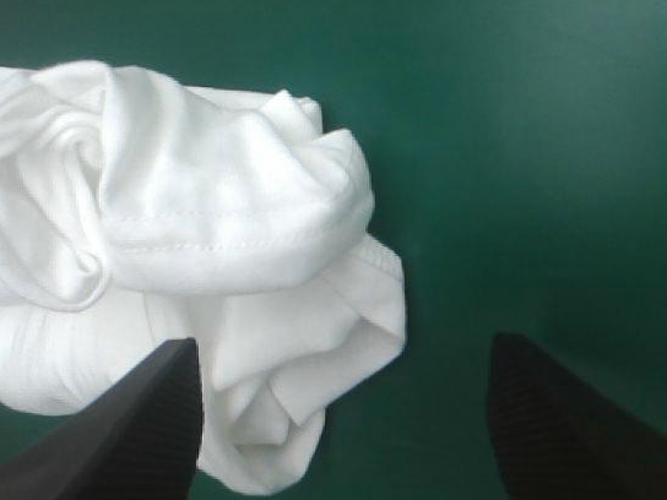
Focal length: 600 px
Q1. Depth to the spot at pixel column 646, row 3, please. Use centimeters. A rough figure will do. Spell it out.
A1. twelve centimetres

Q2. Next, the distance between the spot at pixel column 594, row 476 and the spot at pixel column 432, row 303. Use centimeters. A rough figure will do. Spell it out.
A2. eight centimetres

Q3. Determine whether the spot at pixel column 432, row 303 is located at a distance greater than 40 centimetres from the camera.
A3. no

